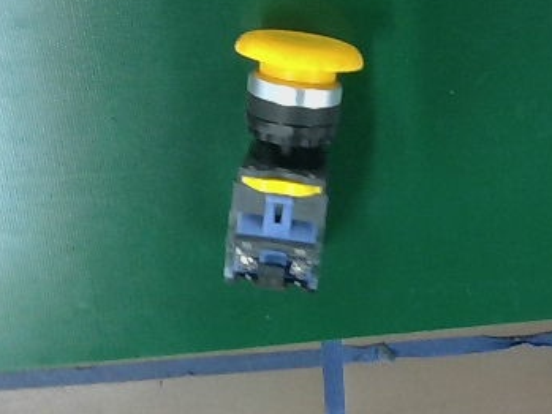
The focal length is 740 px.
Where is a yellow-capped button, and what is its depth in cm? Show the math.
Position in the image: (307, 60)
Endpoints: (236, 49), (358, 69)
Span in the image = sqrt((358 - 236)**2 + (69 - 49)**2) = 124 px
Real span ~ 3.9 cm
Distance from the camera = focal length * real span / span in the image = 740 * 3.9 / 124 = 23.3 cm
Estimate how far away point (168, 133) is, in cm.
24.9
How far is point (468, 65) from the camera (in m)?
0.250
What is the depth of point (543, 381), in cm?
37.2
